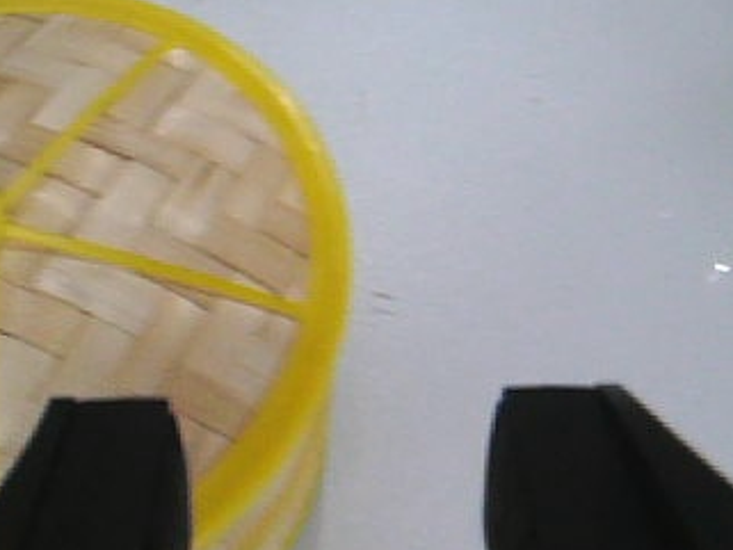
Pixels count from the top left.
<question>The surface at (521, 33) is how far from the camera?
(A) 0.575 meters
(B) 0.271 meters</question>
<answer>(A) 0.575 meters</answer>
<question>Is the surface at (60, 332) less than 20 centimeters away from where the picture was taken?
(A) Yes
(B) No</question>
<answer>(B) No</answer>
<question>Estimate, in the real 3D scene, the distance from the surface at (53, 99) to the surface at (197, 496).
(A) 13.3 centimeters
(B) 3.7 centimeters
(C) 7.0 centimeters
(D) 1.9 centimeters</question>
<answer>(A) 13.3 centimeters</answer>
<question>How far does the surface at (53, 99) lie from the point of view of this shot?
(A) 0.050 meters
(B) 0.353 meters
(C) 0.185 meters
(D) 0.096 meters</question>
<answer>(B) 0.353 meters</answer>
